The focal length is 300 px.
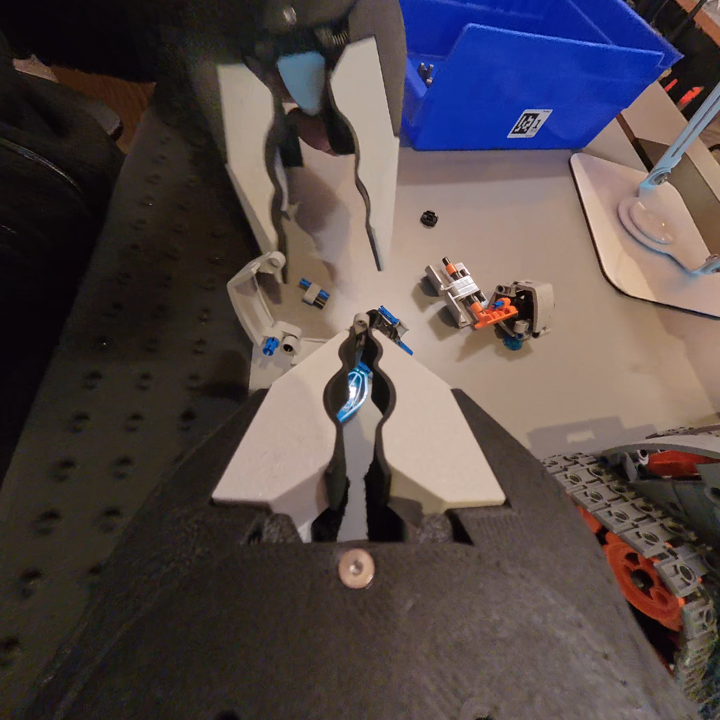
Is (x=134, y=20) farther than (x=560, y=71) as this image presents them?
No

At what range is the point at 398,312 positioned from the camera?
238 millimetres

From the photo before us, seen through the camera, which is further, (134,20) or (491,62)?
(491,62)

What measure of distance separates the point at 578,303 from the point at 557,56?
22.1 cm

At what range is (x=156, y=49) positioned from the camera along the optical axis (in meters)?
0.228

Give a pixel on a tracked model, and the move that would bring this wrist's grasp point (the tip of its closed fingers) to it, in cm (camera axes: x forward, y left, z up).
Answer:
(642, 545), offset (-2.4, -11.9, -9.4)

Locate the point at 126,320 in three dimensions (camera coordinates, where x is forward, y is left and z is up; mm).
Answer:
(170, 132, 22)

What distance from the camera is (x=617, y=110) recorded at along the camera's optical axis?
0.357 m

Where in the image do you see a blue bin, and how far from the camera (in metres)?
[525,77], 0.282 metres

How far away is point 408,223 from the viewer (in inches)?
11.04

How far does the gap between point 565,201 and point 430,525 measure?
42.4 centimetres

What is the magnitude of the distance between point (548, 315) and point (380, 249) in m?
0.149

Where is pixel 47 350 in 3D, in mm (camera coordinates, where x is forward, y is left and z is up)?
(166, 171, 5)

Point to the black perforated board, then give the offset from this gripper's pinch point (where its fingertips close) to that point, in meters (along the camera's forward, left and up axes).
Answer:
(117,350), offset (0.011, 0.132, -0.010)

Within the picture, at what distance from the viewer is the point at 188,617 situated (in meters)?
0.044

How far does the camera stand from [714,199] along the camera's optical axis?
1.416ft

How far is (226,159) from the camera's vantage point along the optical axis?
155 millimetres

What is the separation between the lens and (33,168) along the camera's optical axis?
15.3 centimetres

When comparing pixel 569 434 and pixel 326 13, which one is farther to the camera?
pixel 569 434

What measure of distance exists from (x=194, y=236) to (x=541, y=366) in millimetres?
278
